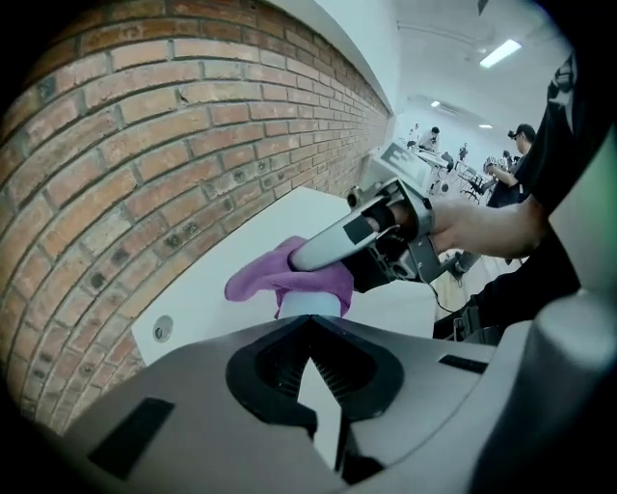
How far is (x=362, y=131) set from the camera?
1.239 metres

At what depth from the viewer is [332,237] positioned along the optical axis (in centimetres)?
12.2

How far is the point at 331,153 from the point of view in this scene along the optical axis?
0.841 metres

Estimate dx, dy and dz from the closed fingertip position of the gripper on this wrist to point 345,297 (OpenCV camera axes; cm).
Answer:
(2.7, -0.6, 1.8)

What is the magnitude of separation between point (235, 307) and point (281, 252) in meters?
0.236

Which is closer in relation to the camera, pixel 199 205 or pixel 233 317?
pixel 233 317

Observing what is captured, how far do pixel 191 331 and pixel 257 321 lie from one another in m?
0.153

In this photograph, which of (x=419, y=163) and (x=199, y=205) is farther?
(x=199, y=205)

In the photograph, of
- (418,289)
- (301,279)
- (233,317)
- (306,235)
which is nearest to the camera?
(301,279)

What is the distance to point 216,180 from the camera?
0.332 m

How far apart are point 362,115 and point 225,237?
159.7cm

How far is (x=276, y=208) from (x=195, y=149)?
0.332 m

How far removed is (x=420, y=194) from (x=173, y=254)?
48.5 centimetres

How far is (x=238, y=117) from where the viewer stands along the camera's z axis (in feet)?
0.962

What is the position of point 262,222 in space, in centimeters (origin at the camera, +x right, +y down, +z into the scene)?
(-15.1, -8.1, 48.3)

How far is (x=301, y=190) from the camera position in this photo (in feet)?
2.123

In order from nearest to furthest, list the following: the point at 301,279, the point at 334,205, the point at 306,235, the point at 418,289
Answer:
the point at 301,279 → the point at 418,289 → the point at 306,235 → the point at 334,205

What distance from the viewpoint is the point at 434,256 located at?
0.126m

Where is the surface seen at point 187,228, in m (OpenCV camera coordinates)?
(-0.302, -0.045, 0.309)

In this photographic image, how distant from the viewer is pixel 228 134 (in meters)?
0.297

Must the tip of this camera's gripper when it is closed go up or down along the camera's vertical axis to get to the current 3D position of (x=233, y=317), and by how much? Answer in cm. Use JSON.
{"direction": "down", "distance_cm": 9.9}

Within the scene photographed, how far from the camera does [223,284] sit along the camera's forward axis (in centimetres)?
32.3

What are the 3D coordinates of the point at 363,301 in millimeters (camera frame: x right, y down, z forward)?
(127, 124, 301)

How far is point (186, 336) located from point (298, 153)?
72.2cm

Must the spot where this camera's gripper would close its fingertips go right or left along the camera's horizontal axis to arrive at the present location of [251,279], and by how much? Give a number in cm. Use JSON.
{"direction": "left", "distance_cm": 6.0}

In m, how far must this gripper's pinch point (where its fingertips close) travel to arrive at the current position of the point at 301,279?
0.030

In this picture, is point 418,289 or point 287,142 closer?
point 418,289
